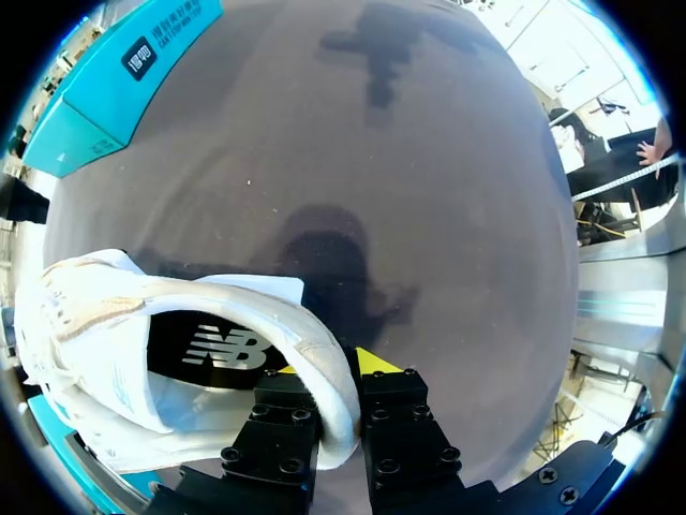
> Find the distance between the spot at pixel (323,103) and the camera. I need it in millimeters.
180 millimeters, roughly.
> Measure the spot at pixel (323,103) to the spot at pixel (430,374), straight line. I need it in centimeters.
My estimate is 27.3 centimeters.
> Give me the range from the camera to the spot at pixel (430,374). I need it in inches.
Looks like 6.9 inches.
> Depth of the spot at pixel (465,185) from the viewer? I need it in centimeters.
18.9 centimeters from the camera.
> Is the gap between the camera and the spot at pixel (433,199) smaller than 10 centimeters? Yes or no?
No
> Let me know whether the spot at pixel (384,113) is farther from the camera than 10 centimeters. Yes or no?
Yes
